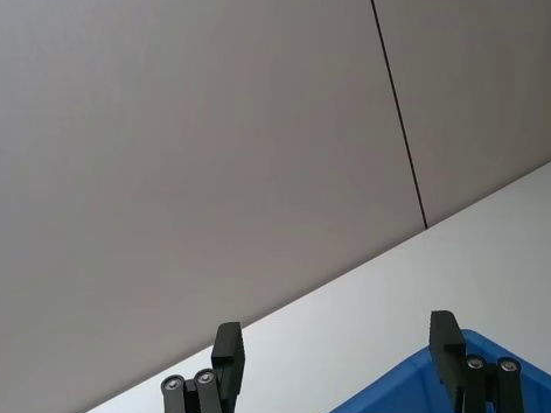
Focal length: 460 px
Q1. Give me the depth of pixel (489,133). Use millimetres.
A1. 655 millimetres

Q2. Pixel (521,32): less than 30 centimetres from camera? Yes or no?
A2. No

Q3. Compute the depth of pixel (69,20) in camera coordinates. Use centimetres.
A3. 43.3 centimetres

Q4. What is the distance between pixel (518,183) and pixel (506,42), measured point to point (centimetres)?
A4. 21.1 centimetres

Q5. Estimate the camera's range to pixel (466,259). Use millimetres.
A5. 539 millimetres

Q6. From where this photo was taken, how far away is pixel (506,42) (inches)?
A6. 24.7 inches

